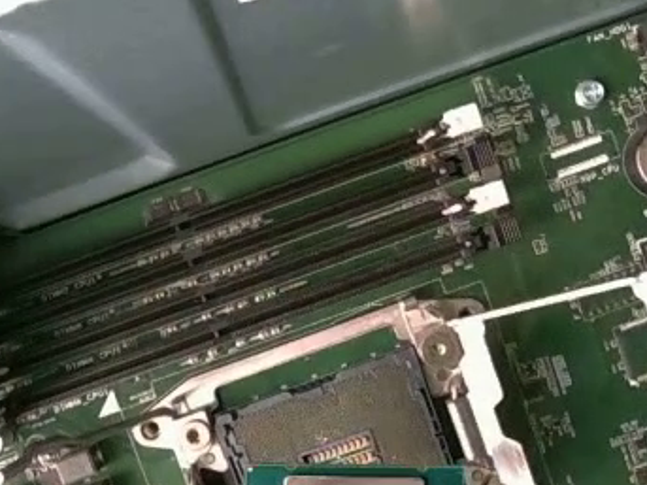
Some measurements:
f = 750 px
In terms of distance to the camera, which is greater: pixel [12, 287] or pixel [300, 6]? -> pixel [12, 287]
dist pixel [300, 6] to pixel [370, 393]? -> That's roughly 11.8 cm.
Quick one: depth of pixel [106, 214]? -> It's roughly 21.1 cm from the lens.
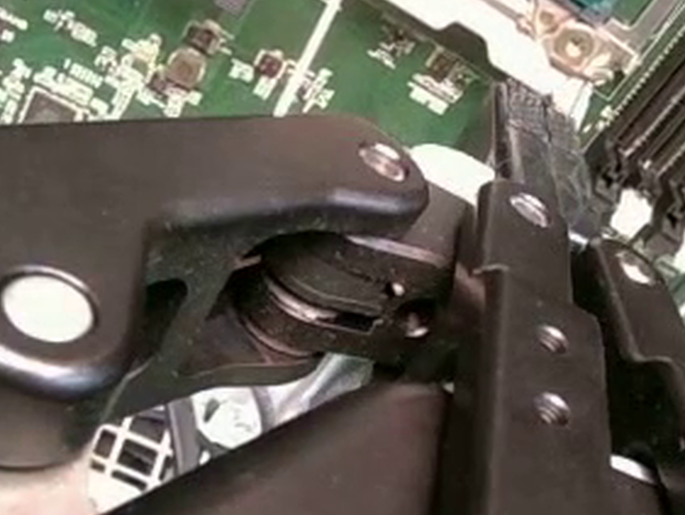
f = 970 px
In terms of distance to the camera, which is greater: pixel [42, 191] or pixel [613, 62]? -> pixel [613, 62]
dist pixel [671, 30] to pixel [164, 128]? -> That's roughly 15.6 cm.
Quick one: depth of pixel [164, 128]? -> It's roughly 10.4 cm from the lens.
